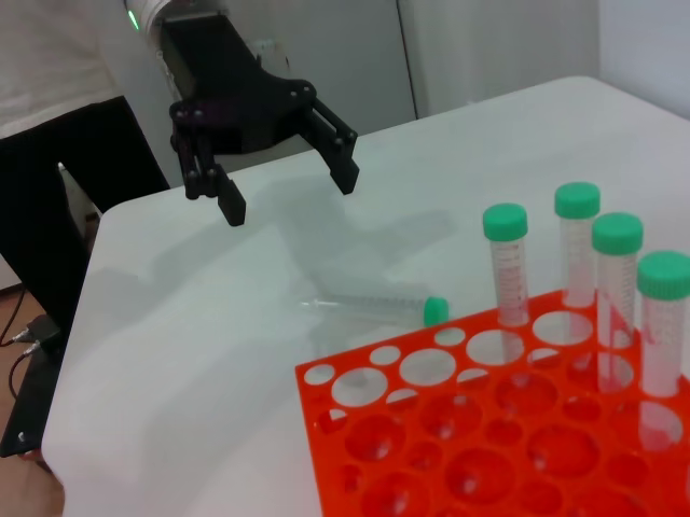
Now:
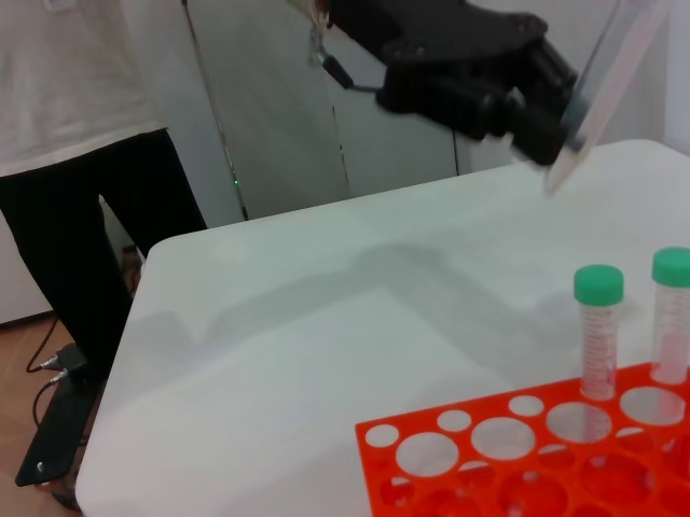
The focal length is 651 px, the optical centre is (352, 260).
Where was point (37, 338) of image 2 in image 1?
[6, 313]
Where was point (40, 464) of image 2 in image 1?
[21, 434]
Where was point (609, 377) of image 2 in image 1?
[522, 305]
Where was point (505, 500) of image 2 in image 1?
[432, 421]
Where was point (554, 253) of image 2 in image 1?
[492, 194]
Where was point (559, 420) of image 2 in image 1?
[479, 347]
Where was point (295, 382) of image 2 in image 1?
[247, 333]
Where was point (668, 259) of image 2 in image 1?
[567, 193]
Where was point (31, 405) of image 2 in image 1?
[7, 378]
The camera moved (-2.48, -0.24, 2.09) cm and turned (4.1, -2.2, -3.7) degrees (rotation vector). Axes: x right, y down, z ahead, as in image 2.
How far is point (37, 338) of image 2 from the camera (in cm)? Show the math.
Match in image 1: (6, 313)
Lens distortion: small
With the camera's turn undone = (6, 313) rotated by (-4.1, 2.2, 3.7) degrees = (31, 337)
Disparity in x = 31 - 37 = -6 px, too small to triangulate
Depth ≈ 214.1 cm
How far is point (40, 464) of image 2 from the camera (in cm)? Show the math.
Match in image 1: (21, 434)
Lens distortion: small
With the camera's turn undone = (21, 434) rotated by (-4.1, 2.2, 3.7) degrees = (33, 460)
Disparity in x = 33 - 40 = -7 px, too small to triangulate
Depth ≈ 143.6 cm
